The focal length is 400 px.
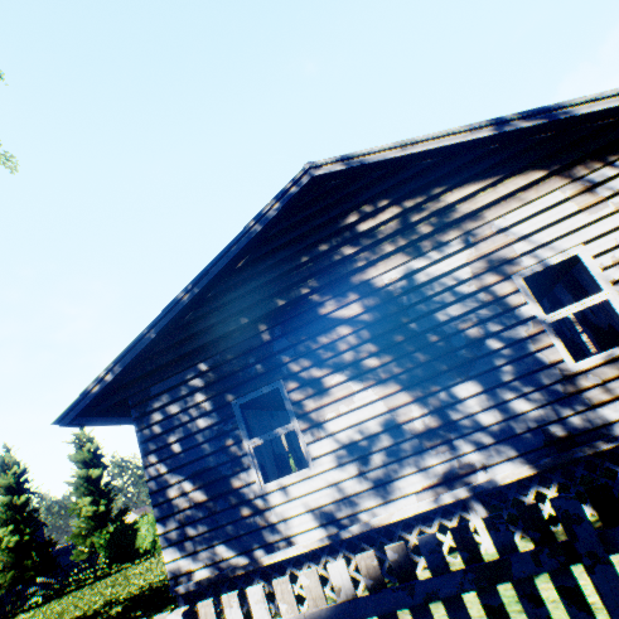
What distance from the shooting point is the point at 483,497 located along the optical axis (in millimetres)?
5825

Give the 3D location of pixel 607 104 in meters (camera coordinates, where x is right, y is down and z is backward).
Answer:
(4.20, -2.92, -6.07)

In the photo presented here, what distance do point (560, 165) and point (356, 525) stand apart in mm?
6324

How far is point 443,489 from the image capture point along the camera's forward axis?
232 inches

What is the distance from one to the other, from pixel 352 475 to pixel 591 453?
3235 mm

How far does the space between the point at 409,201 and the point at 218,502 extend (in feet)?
20.0

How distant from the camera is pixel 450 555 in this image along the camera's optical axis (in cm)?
601

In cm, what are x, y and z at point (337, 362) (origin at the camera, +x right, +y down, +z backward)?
(44, 89, -676)

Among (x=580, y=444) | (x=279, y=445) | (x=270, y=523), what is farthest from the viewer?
(x=279, y=445)

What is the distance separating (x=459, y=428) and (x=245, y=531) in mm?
3790

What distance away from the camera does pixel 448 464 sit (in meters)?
5.96

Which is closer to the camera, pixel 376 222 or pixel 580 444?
pixel 580 444

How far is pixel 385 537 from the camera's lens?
6034mm

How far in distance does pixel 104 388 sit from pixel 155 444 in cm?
144

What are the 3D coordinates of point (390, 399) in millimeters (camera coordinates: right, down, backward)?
(1241, 1408, -6397)

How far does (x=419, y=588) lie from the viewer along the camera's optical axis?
2277mm

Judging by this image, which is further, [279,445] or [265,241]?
[279,445]

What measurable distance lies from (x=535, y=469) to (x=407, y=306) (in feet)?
9.28

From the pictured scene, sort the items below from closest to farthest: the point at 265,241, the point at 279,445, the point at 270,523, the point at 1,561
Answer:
1. the point at 270,523
2. the point at 265,241
3. the point at 279,445
4. the point at 1,561

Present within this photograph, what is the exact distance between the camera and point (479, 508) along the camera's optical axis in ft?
18.8

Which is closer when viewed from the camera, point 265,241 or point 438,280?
point 438,280

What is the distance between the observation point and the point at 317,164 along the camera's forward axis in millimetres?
7083

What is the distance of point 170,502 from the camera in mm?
6977
